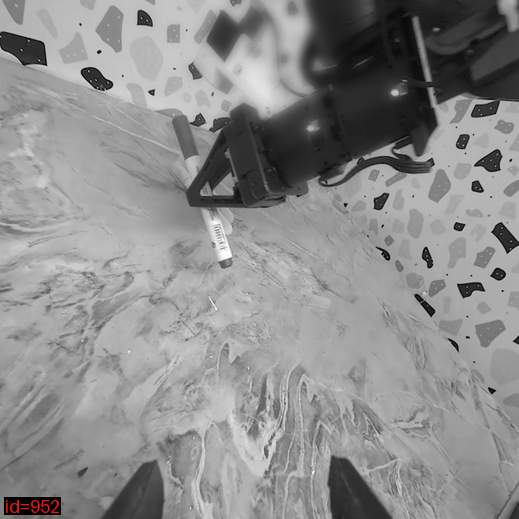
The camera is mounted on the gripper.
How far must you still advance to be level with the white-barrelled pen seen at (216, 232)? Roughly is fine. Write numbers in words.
Twenty-nine centimetres.

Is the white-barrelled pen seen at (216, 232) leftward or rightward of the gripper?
Left.

